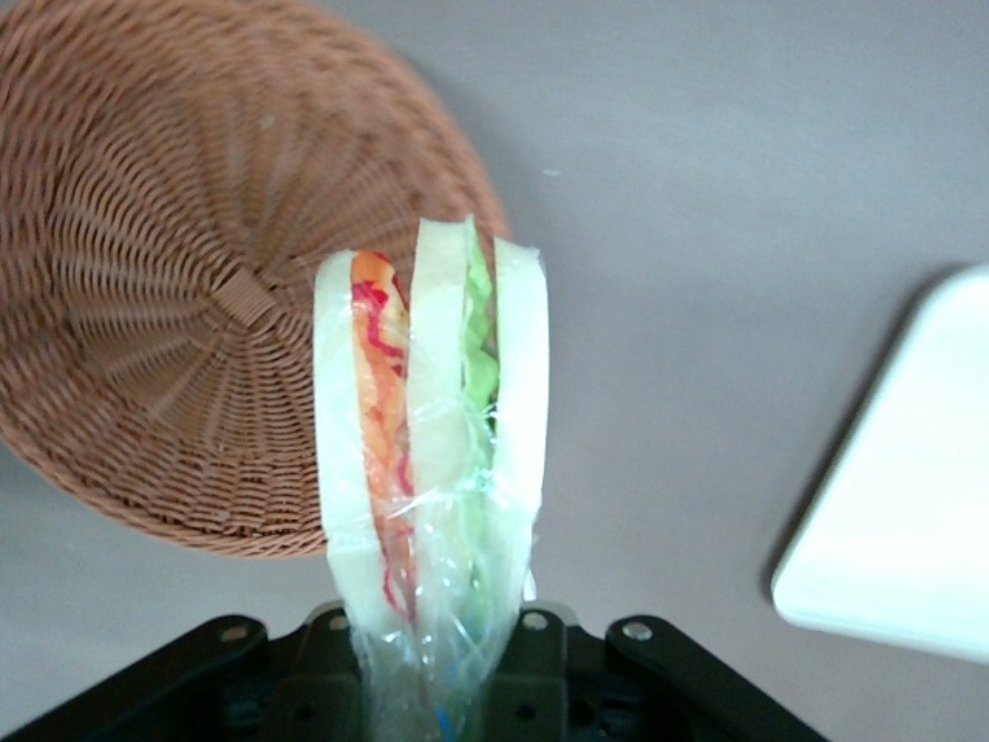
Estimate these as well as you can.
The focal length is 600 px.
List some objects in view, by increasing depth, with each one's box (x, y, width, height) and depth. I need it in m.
1. brown wicker basket: [0, 0, 507, 556]; 0.307 m
2. white plastic tray: [773, 267, 216, 396]; 0.410 m

